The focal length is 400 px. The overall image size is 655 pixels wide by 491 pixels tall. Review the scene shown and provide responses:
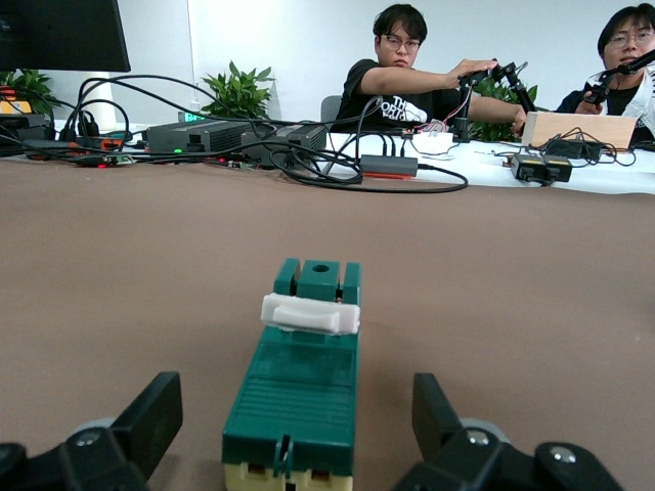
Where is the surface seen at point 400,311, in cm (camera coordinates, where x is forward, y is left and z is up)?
(26.0, -4.6, -4.0)

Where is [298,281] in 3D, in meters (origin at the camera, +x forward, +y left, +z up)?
(0.187, 0.015, -0.015)

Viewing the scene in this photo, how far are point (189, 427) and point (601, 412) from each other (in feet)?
0.609

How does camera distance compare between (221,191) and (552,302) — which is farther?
(221,191)

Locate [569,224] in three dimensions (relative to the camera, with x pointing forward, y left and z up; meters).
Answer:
(0.443, -0.269, 0.029)

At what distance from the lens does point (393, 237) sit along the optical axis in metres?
0.385

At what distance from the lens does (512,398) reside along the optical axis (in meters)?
0.189

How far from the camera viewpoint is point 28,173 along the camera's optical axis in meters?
0.578

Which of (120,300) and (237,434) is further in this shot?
(120,300)

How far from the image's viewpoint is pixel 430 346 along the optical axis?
225 mm

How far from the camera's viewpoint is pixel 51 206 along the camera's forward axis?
0.438m

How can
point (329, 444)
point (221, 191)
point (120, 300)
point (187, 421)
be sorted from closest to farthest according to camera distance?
point (329, 444) → point (187, 421) → point (120, 300) → point (221, 191)

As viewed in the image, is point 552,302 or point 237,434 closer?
point 237,434

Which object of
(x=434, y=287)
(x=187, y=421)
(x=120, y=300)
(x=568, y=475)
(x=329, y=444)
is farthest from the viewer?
(x=434, y=287)

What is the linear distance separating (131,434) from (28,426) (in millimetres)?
86

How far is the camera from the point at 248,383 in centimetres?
14.9

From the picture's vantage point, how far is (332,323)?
0.149m

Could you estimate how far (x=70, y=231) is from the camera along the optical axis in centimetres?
36.8

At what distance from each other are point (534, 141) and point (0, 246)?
1191 millimetres

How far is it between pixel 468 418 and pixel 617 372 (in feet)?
0.323

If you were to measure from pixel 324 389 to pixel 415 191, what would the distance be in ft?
1.432

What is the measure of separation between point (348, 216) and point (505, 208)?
206 millimetres

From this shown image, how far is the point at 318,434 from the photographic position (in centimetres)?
12.9
